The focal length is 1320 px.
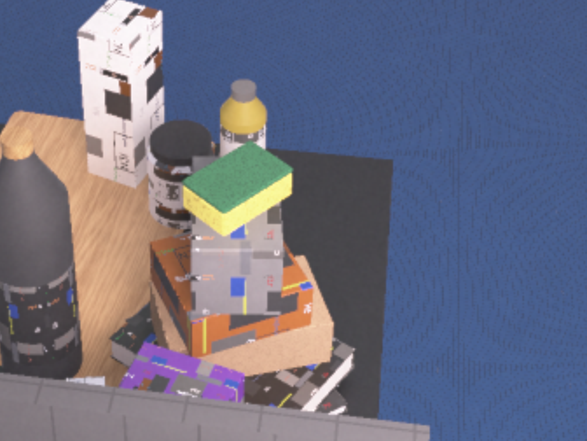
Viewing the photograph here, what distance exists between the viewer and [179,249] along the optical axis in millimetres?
1340

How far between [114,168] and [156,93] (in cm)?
10.9

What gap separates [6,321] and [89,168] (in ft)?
1.180

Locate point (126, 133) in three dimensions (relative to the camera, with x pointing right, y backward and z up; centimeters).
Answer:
(-20.0, -158.1, 10.3)

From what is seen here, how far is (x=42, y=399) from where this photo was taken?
0.786 meters

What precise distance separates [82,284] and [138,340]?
0.485ft

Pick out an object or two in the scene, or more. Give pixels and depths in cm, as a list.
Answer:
- sponge (236, 188): 123.2 cm
- box (121, 88): 153.6 cm
- bottle (30, 263): 126.7 cm

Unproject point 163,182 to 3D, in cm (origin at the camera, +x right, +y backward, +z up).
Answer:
(-15.1, -153.4, 4.3)

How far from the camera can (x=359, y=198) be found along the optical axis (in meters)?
1.641

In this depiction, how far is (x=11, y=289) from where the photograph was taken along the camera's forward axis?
1293 millimetres

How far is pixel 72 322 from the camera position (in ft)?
4.464

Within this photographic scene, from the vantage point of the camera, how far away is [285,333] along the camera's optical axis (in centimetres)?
134.1

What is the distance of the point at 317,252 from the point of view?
1.567m

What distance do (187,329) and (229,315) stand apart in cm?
4.4

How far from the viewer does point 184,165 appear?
1.515 metres
